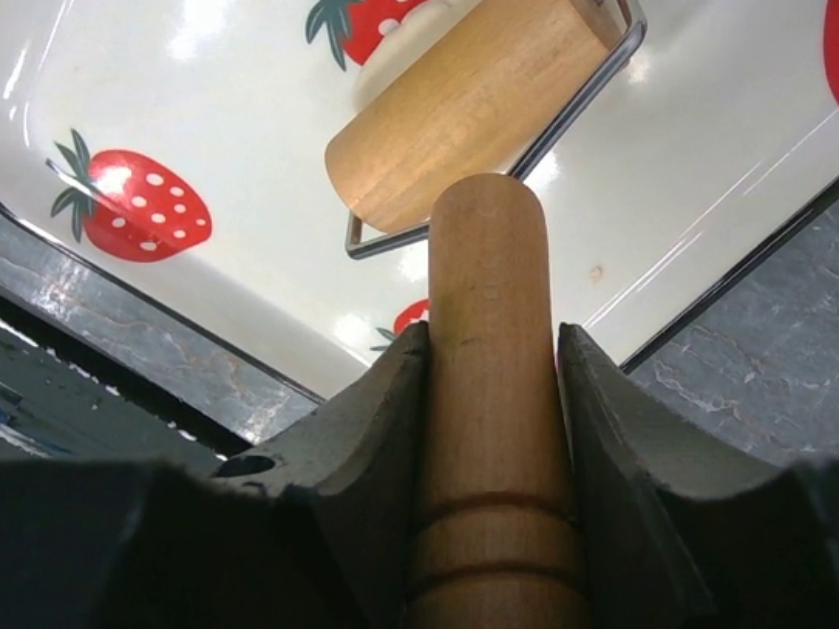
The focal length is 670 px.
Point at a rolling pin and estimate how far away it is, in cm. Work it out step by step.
Pixel: (473, 99)
Endpoints: (428, 51), (520, 151)
Apparent size = √((520 - 428)² + (151 - 51)²) = 136 px
Actual size ≈ 4.0 cm
Depth = focal length × actual size / apparent size = 670 × 4.0 / 136 = 19.7 cm
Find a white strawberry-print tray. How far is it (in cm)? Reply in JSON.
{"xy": [178, 17], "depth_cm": 22.6}
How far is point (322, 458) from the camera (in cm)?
7.7
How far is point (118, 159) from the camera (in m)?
0.26
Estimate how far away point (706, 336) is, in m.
0.28
